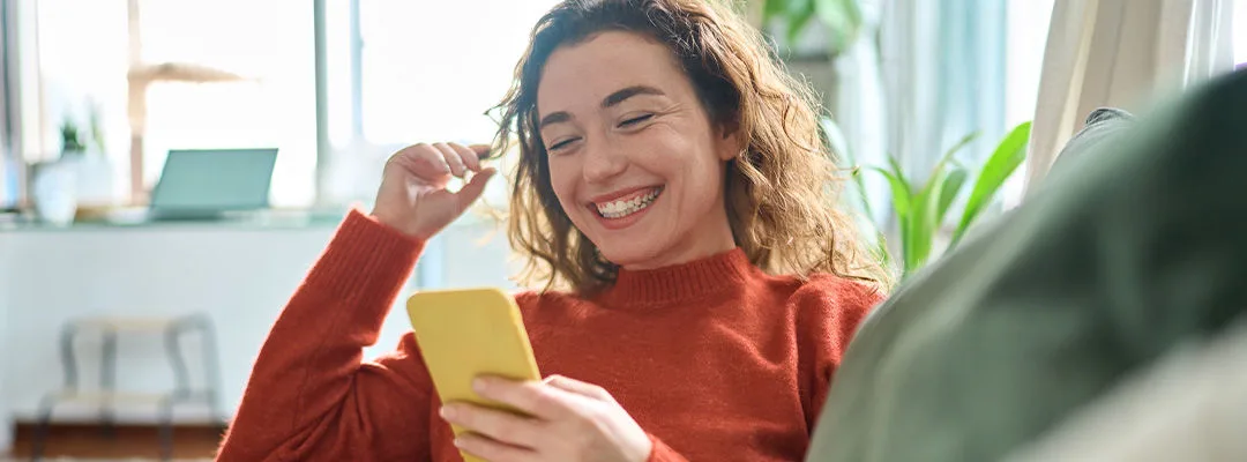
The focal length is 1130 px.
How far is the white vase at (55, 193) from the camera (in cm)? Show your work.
Edges: (55, 160), (55, 226)
Actual size: about 25.9 cm
Apparent size = 226 - 160 = 66 px
Depth = focal length * actual size / apparent size = 1130 * 25.9 / 66 = 443.4 cm
